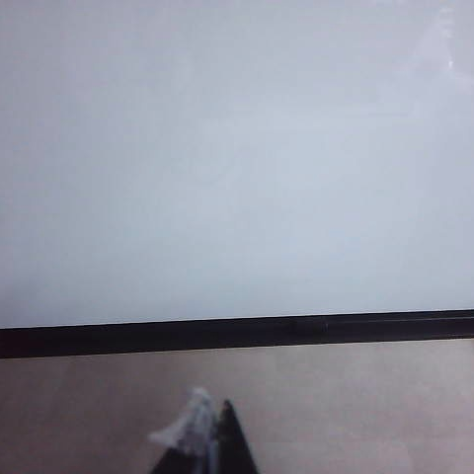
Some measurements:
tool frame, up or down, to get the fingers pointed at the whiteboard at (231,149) down
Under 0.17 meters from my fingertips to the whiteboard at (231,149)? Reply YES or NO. NO
